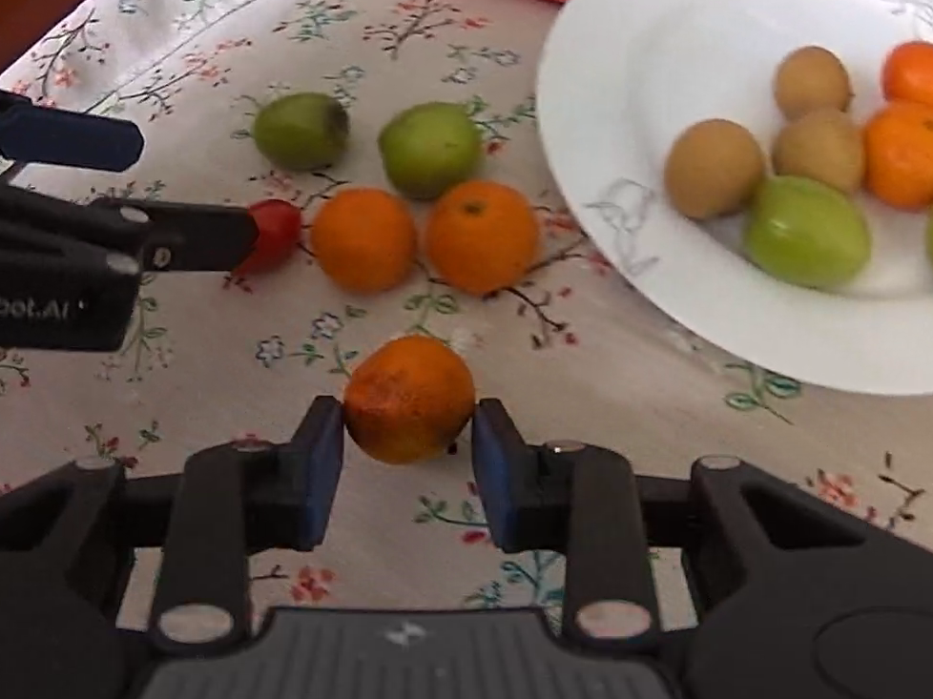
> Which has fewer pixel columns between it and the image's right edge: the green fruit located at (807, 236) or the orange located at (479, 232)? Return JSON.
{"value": "the green fruit"}
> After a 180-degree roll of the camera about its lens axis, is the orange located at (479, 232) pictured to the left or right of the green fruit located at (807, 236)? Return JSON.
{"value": "right"}
